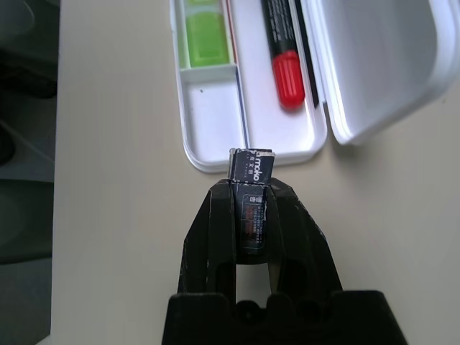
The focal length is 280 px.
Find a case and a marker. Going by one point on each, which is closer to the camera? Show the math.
Case: at (385, 55), depth ≈ 11.4 cm
Marker: at (277, 11), depth ≈ 18.2 cm
Comparison: 11.4 < 18.2
Closer to the camera: case
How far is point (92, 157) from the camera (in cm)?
17.9
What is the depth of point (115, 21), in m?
0.195
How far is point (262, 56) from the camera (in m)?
0.190
